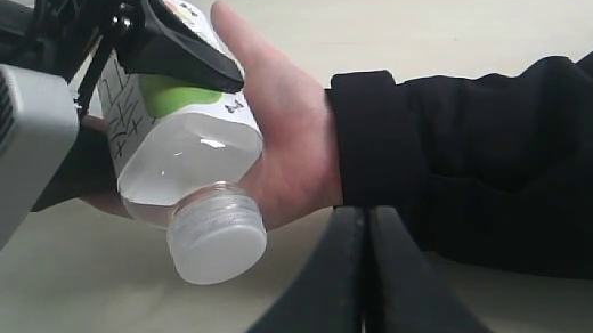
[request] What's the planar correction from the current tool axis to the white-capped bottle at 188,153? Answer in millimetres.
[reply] Left: 74 millimetres and down: 33 millimetres
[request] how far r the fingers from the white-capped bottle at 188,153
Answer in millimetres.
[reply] About 138 millimetres
